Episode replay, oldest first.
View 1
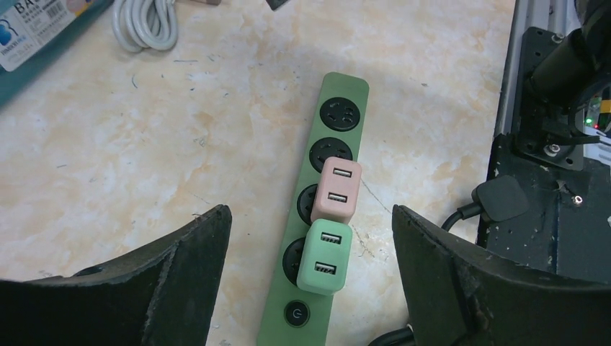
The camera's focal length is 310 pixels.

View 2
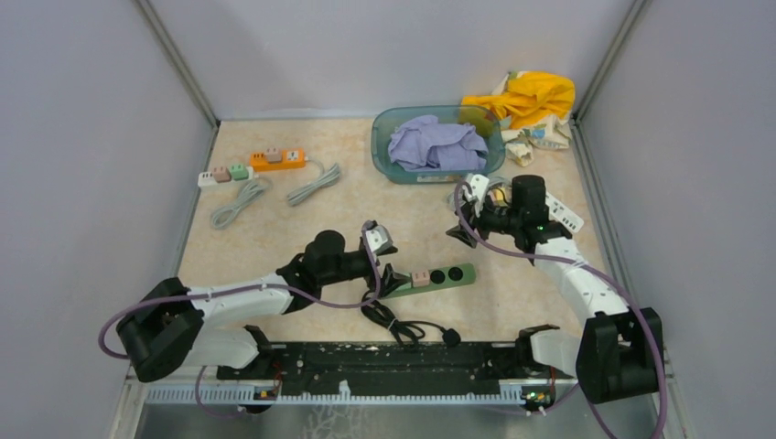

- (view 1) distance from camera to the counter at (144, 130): 289 mm
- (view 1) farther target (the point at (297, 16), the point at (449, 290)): the point at (297, 16)
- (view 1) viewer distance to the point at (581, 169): 308 mm
